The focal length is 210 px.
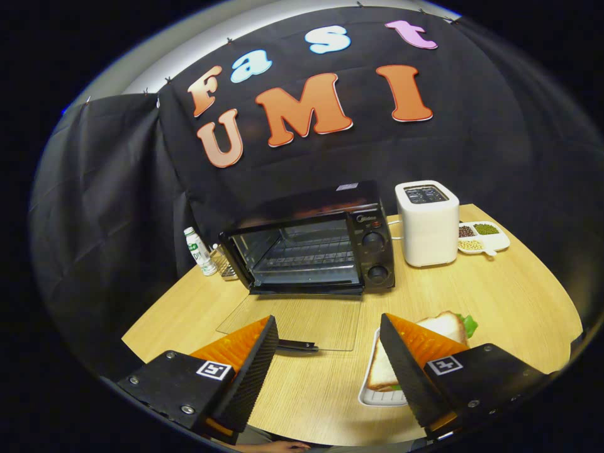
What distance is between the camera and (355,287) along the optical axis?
1.137ft

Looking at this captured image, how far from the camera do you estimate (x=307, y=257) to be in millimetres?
465

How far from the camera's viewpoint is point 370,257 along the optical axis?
313mm

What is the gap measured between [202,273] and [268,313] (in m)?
0.383

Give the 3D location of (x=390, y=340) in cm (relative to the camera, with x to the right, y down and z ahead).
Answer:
(5.6, 8.6, 10.6)

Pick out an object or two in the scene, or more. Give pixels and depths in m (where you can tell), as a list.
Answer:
- white pop-up toaster (426, 224): 0.331 m
- black toaster oven (322, 243): 0.508 m
- green label (199, 250): 0.583 m
- round wooden bench (504, 296)
- triangular sandwich (443, 330)
- white tray (369, 392)

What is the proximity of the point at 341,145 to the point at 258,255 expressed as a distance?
526 millimetres

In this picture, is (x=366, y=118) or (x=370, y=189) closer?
(x=370, y=189)

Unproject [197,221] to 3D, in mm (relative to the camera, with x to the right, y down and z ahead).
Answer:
(-623, -38, 1119)

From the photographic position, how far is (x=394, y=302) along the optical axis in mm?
310

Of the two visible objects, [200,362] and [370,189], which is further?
[370,189]

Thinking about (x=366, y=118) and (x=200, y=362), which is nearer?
(x=200, y=362)

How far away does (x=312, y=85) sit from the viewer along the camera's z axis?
0.604m

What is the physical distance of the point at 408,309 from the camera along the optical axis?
28.5 cm

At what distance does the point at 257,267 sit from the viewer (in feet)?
1.487

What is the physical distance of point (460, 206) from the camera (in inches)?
22.06

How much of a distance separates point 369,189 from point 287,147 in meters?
0.500

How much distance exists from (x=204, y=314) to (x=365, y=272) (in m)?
0.405
